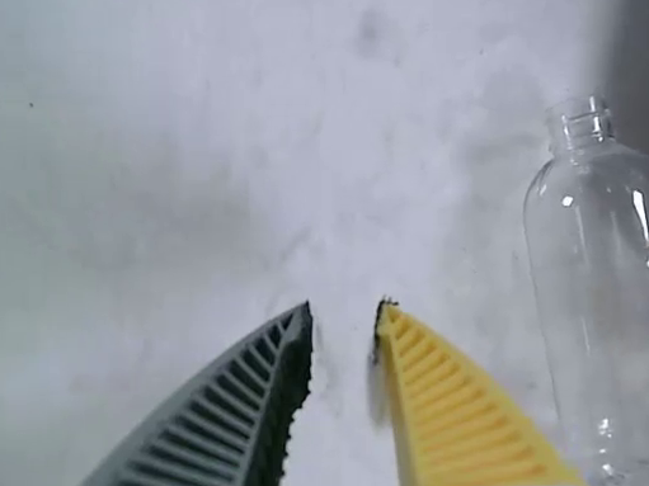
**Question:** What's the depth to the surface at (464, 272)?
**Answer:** Around 182 mm

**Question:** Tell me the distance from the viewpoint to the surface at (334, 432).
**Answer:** Around 179 mm

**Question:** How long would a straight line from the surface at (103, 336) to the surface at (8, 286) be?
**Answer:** Around 33 mm

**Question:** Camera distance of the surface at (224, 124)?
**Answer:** Around 187 mm

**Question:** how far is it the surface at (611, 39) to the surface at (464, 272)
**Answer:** Around 93 mm

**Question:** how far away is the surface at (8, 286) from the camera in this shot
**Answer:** Around 183 mm

